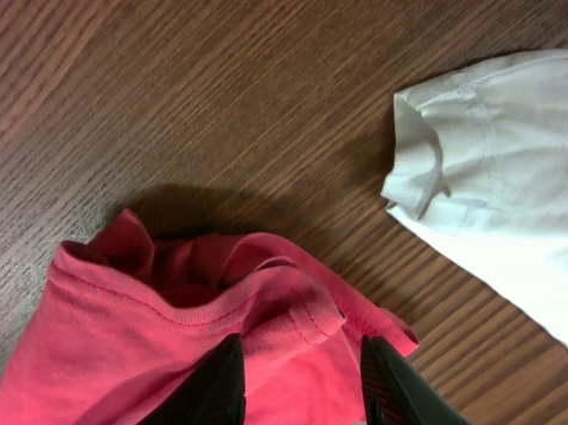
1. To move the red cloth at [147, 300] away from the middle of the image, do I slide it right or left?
Left.
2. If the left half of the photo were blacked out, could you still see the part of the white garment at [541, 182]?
Yes.
